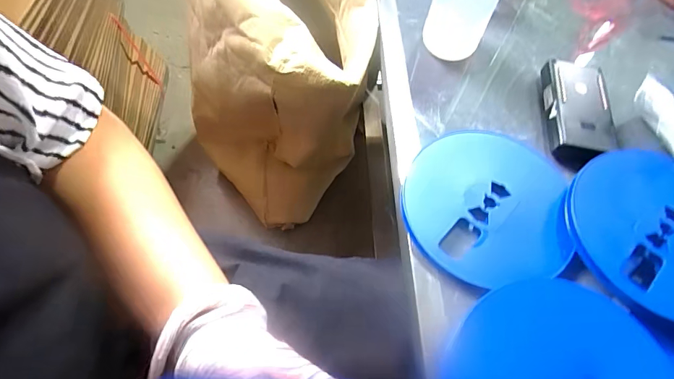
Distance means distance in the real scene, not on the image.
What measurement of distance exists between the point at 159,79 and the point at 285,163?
436 millimetres

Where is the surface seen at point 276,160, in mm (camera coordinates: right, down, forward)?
(-120, -58, 803)

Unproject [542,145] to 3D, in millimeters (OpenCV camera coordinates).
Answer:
(234, -50, 459)

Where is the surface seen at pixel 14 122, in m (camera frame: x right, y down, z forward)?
(-0.180, -0.037, 0.226)

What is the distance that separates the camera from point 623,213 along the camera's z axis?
14.98 inches

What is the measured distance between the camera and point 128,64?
0.90m

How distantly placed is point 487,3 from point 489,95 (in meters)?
0.10

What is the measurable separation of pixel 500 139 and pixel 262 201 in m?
0.55

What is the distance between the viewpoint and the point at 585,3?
2.162 ft

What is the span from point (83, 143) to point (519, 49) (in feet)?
1.65

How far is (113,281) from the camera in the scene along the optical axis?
0.813 feet

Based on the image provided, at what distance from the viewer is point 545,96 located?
0.47 metres

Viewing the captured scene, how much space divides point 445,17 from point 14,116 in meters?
0.43

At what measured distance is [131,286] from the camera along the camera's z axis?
24.5 centimetres

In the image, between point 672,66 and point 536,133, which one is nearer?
point 536,133

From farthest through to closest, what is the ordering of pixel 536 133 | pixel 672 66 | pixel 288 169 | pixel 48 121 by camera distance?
pixel 288 169 → pixel 672 66 → pixel 536 133 → pixel 48 121

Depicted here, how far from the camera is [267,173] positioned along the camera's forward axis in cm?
82.5

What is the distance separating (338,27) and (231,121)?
0.818 ft

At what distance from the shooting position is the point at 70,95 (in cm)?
26.3

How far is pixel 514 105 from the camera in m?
0.48

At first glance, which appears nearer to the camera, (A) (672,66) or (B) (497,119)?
(B) (497,119)

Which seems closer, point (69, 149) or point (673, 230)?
point (69, 149)

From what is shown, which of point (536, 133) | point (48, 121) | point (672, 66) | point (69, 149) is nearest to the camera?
point (48, 121)
